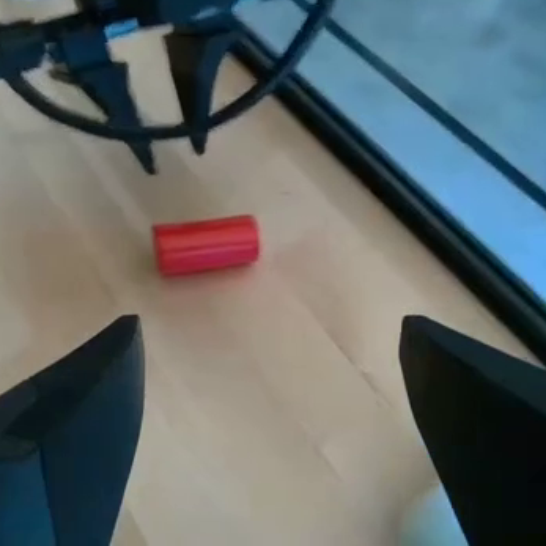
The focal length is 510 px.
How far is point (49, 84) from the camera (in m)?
0.39
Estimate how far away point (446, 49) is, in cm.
202.0
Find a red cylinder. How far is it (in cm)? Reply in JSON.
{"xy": [216, 244], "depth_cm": 29.8}
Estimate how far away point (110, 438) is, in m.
0.08
